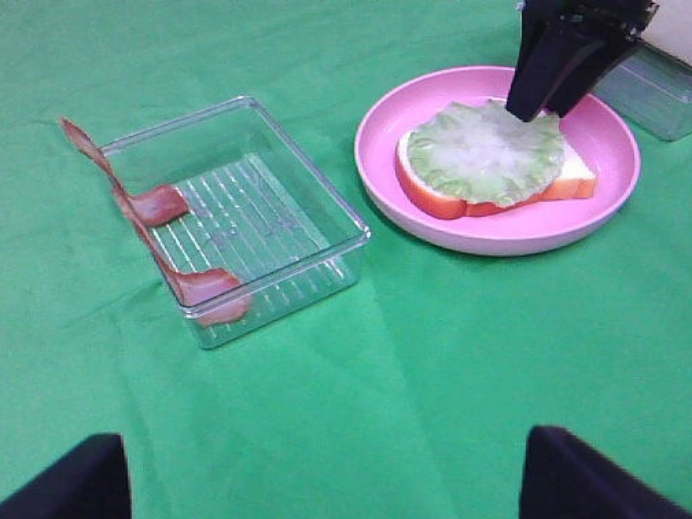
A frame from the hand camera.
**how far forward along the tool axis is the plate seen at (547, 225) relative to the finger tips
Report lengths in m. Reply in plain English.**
0.380 m from the fingertips.

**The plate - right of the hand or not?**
Yes.

